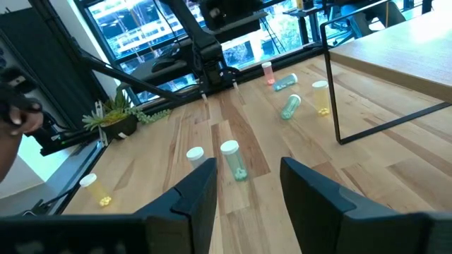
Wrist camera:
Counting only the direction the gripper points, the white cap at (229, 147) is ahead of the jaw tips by 20.5 cm.
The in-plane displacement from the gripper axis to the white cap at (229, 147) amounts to 1.3 cm to the left and 8.8 cm down.
